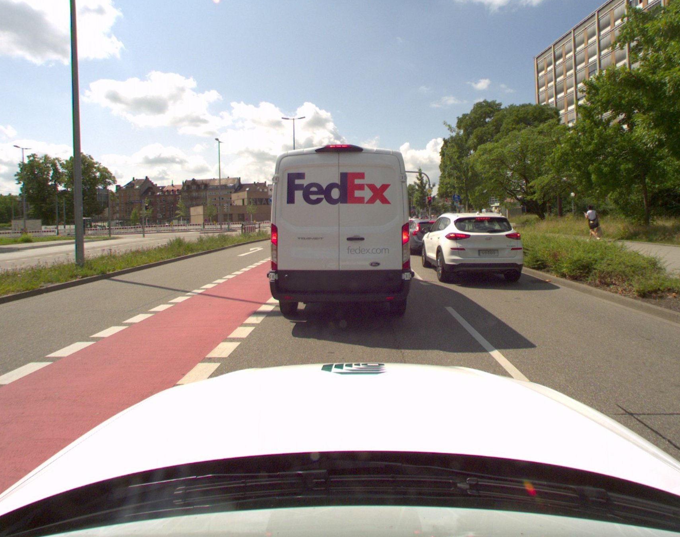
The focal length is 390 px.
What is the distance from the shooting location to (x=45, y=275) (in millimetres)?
9147

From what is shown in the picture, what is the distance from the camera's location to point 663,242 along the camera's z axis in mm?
14178

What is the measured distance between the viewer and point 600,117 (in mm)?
16621

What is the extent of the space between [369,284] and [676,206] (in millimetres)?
30949

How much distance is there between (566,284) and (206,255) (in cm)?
1313

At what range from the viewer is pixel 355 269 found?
206 inches

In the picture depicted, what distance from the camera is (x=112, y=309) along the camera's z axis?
6.79 m

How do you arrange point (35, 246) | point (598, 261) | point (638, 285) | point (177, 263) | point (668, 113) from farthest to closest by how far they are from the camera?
point (35, 246)
point (177, 263)
point (598, 261)
point (638, 285)
point (668, 113)

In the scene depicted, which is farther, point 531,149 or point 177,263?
point 531,149

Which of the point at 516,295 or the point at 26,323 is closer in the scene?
the point at 26,323

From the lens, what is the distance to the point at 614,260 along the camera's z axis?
26.2 feet

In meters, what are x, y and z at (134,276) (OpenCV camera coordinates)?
(-5.60, 0.16, 10.77)

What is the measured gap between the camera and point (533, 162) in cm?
2773

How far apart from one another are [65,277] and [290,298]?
7.00 metres

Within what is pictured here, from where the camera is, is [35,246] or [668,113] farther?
[35,246]

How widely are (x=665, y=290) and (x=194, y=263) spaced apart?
1258cm

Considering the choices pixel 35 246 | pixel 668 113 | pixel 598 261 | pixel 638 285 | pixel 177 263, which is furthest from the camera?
pixel 35 246

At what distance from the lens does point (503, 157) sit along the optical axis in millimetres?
31521

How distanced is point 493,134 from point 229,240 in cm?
5034

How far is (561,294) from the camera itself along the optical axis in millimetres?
7529

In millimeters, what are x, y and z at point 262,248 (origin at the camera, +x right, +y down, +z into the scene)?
(-3828, -1023, 19197)

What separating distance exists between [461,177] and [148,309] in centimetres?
1646

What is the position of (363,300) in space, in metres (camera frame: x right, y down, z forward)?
(0.32, 0.40, 5.26)
